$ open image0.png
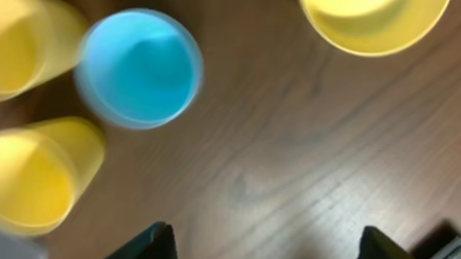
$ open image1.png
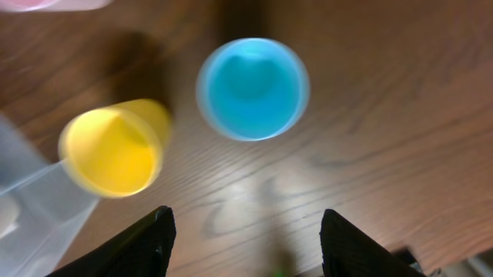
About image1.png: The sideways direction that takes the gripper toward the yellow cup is left.
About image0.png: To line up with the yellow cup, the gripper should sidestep left.
